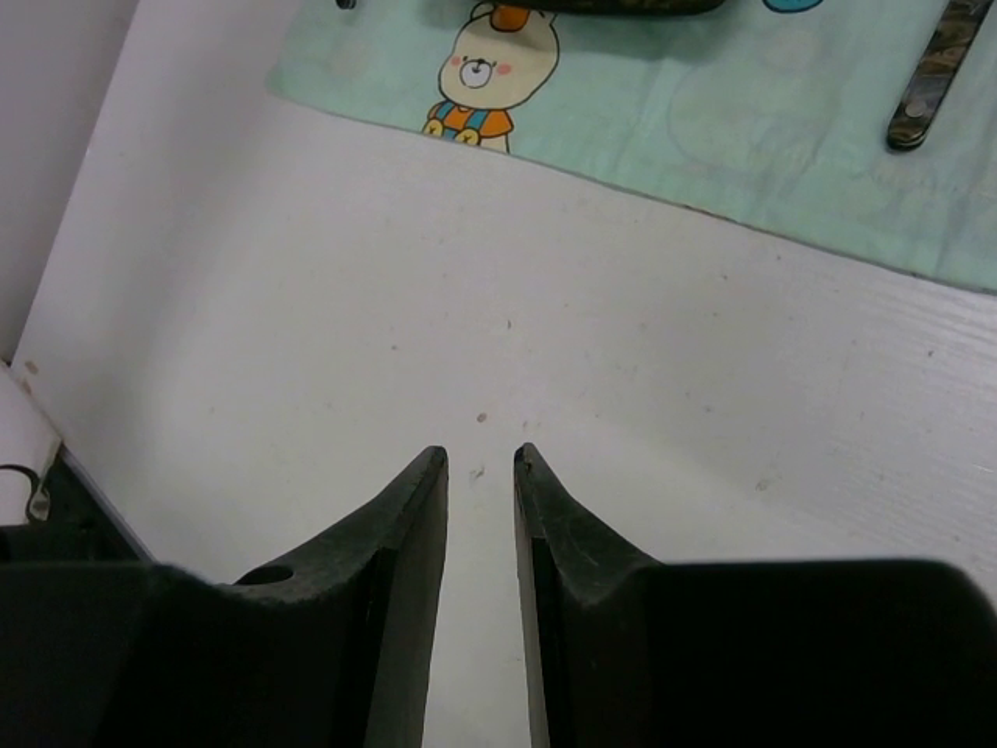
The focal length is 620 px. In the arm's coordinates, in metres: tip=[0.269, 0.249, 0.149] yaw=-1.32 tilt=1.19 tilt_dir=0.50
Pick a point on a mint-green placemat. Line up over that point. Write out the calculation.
Mint-green placemat: pixel (742, 112)
Going straight down, the gripper lands at: (652, 486)
Offset right in the image ≈ 0.053 m
Offset up in the image ≈ 0.145 m
Image right, in the arm's axes = (cos(yaw), sin(yaw)) = (cos(-1.32), sin(-1.32)) = (0.248, -0.969)
Image up, in the arm's axes = (-sin(yaw), cos(yaw)) = (0.969, 0.248)
Move = offset right · image right + offset up · image up = 0.053 · (0.248, -0.969) + 0.145 · (0.969, 0.248) = (0.154, -0.015) m
Goal = tip + move = (0.269, 0.249) + (0.154, -0.015) = (0.423, 0.234) m
Distance to move = √(0.154² + (-0.015)²) = 0.155 m
Lined up to begin with (within 0.02 m)? 0.155 ≥ 0.02, so no
